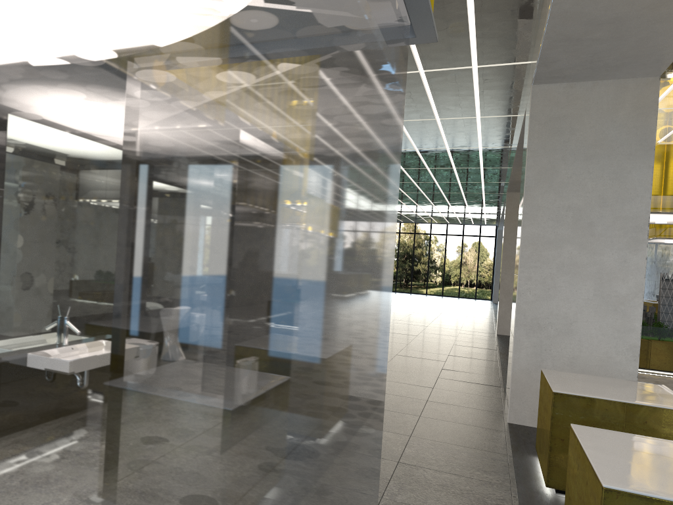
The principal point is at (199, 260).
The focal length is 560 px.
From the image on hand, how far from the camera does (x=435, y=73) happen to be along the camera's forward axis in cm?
1019

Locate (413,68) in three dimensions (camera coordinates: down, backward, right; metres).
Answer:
(-3.43, -10.00, 3.81)

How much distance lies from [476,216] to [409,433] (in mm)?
33716

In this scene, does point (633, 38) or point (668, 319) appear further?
point (668, 319)

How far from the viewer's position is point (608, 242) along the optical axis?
8374mm

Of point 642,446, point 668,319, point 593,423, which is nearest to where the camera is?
point 642,446

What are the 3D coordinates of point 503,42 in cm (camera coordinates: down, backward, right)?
(-335, -859, 466)

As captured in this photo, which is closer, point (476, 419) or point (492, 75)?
point (476, 419)

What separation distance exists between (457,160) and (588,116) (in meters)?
10.2

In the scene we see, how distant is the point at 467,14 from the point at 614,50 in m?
1.87

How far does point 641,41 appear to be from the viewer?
6.97 m

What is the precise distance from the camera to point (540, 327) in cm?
875

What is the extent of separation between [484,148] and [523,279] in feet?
28.5

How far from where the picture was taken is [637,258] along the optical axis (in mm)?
8204

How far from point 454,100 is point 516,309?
503 cm

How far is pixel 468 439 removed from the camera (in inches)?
312

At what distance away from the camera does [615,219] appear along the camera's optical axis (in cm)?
834

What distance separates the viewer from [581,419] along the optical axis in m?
5.94

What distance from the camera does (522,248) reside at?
8.88 metres

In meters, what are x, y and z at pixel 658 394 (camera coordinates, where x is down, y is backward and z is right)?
(1.48, -6.19, 5.05)

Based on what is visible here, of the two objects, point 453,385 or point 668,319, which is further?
point 668,319

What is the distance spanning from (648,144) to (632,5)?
118 inches

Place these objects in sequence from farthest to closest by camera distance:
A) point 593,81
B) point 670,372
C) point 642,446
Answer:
1. point 670,372
2. point 593,81
3. point 642,446
